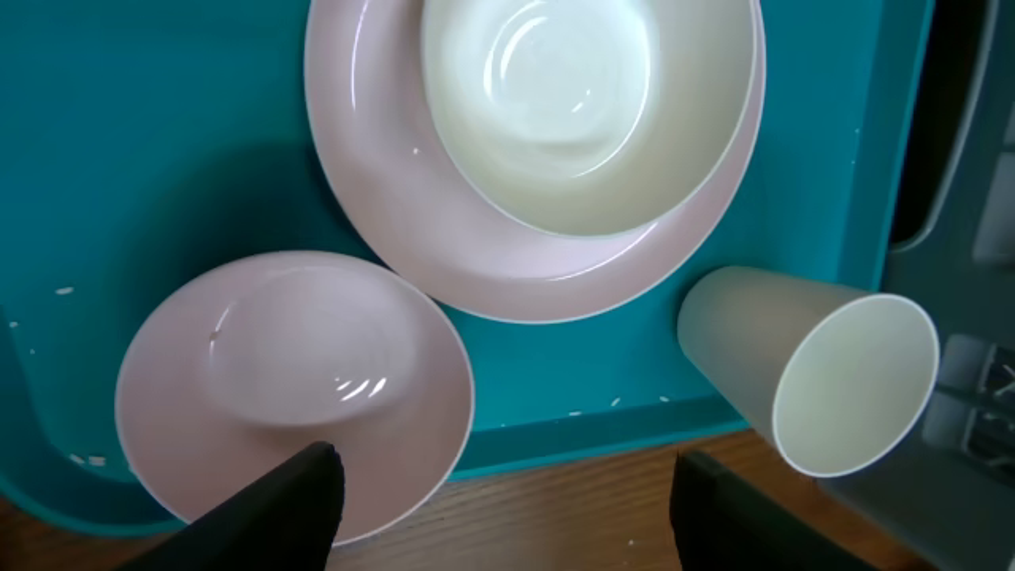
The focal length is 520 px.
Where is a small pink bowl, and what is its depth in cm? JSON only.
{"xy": [294, 381], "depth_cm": 21.5}
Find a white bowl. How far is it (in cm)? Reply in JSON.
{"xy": [587, 95], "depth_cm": 21.5}
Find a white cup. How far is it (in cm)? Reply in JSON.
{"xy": [825, 373], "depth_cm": 22.2}
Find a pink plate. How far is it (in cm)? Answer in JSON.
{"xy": [397, 214], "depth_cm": 20.6}
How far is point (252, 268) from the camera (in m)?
0.181
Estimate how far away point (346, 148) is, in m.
0.189
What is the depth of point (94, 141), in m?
0.183
